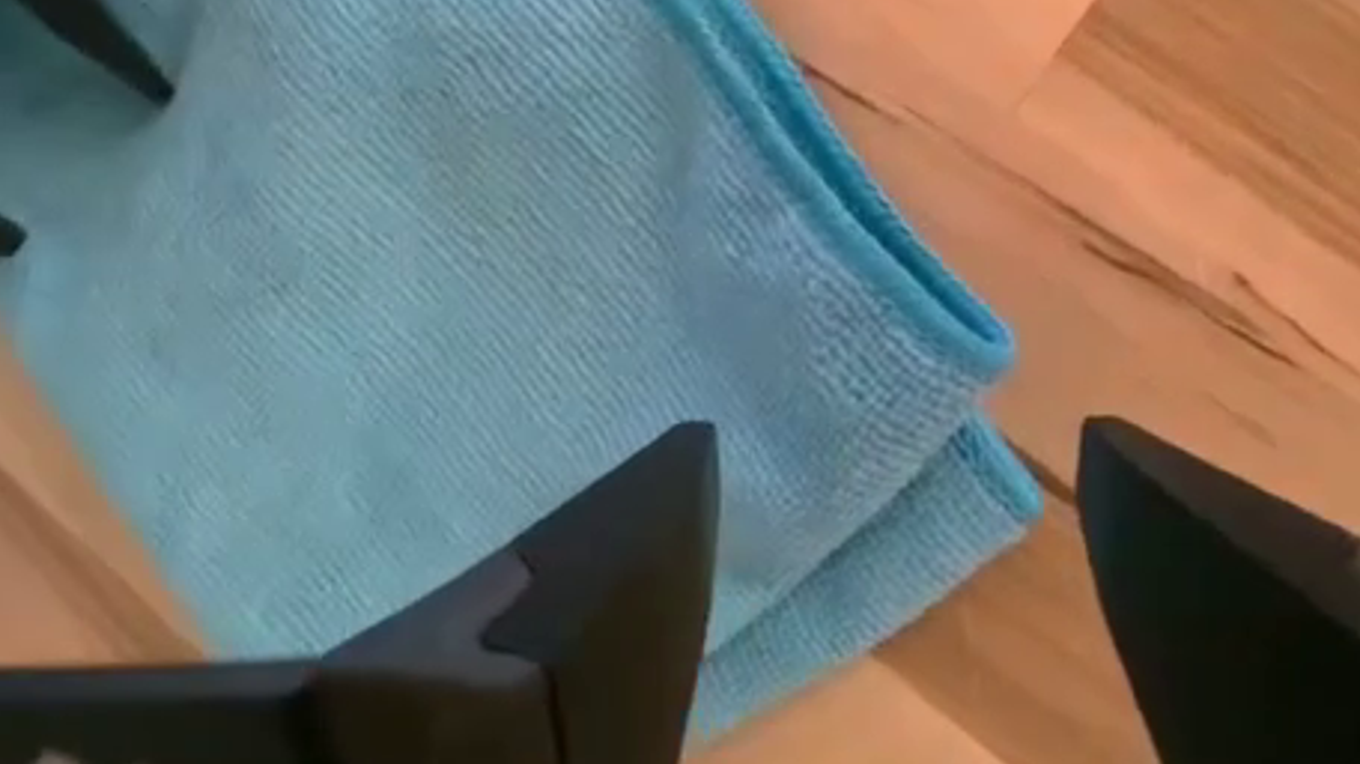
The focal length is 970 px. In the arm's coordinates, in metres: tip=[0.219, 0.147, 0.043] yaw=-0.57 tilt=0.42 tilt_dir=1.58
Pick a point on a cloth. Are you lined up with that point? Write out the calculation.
Cloth: pixel (490, 231)
Going straight down, the gripper lands at: (940, 413)
Gap right in the image ≈ -0.079 m
Gap up in the image ≈ 0.028 m
Image right, in the arm's axes = (cos(yaw), sin(yaw)) = (cos(-0.57), sin(-0.57)) = (0.842, -0.540)
Image up, in the arm's axes = (-sin(yaw), cos(yaw)) = (0.540, 0.842)
Move = gap right × image right + gap up × image up = -0.079 × (0.842, -0.540) + 0.028 × (0.540, 0.842) = (-0.051, 0.066) m
Goal = tip + move = (0.219, 0.147) + (-0.051, 0.066) = (0.168, 0.213) m
Length of the move = √((-0.051)² + 0.066²) = 0.083 m
Lined up (within 0.02 m)? 0.083 ≥ 0.02, so no
